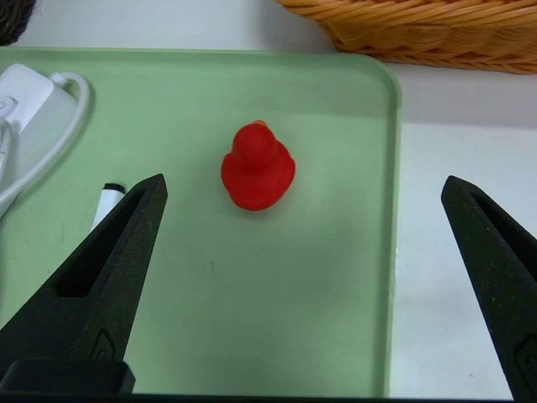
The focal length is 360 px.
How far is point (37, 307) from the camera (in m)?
0.070
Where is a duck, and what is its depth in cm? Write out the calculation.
Position in the image: (257, 167)
Opposite edges: (232, 143), (280, 198)
Span in pixels = √((280 − 232)² + (198 − 143)²) = 73 px
True span ≈ 4.3 cm
Distance = focal length × true span ÷ span in pixels = 360 × 4.3 ÷ 73 = 21.2 cm
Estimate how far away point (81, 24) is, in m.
0.313
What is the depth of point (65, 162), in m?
0.268
